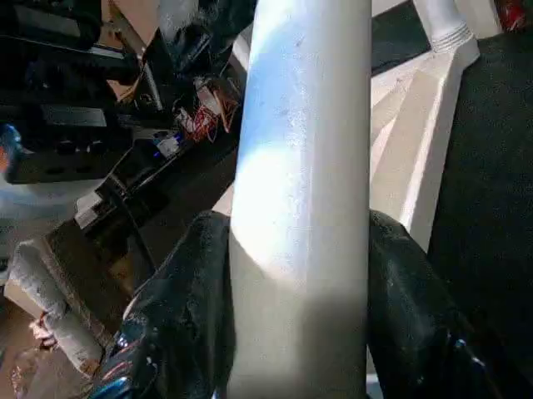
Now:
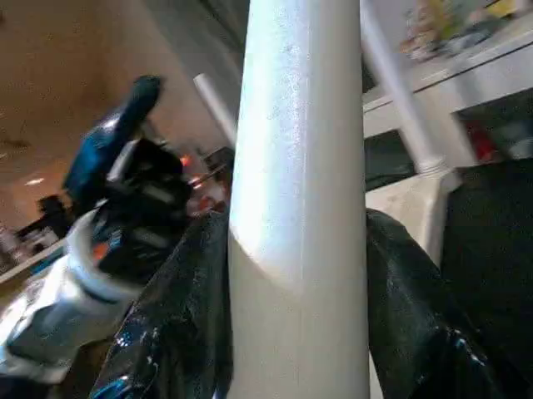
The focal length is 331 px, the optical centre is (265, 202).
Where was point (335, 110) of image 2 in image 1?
moved
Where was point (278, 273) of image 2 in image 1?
moved
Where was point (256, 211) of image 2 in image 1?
moved
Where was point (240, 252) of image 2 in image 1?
moved
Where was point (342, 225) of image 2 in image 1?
moved
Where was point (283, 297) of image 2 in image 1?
moved
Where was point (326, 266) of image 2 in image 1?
moved
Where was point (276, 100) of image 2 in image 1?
moved
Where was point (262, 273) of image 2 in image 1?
moved
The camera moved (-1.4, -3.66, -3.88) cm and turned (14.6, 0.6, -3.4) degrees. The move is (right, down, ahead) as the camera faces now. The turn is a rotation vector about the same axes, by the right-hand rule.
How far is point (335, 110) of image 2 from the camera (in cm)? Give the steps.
In image 1: it moved, so can't triangulate
Estimated depth ≈ 8.8 cm
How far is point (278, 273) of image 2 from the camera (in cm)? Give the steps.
In image 1: it moved, so can't triangulate
Estimated depth ≈ 8.0 cm
